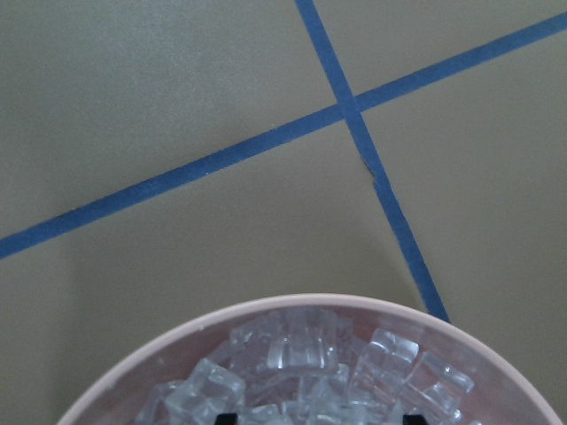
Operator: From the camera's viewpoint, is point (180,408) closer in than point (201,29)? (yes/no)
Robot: Yes
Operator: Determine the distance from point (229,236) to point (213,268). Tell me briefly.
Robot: Straight-line distance, point (229,236) to point (213,268): 2.0 cm.
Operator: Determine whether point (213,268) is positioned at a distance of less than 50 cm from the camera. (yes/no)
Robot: Yes
